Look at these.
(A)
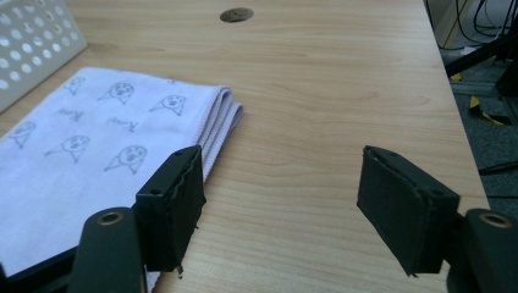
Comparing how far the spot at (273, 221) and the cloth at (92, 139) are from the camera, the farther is the cloth at (92, 139).
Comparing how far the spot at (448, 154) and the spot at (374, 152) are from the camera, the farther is the spot at (448, 154).
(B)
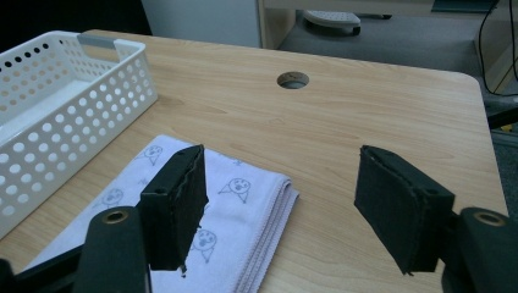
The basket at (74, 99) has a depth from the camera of 28.2 centimeters.
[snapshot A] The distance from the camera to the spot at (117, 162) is 18.2 centimeters.
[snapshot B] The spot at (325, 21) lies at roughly 169.1 centimeters from the camera.
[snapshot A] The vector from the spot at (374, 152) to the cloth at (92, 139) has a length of 19.7 centimeters.
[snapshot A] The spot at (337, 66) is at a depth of 27.1 centimeters.
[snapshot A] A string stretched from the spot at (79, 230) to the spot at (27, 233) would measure 3.3 centimeters.
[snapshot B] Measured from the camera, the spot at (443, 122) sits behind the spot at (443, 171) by 4.8 centimeters.
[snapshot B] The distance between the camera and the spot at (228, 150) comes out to 31.4 centimeters.
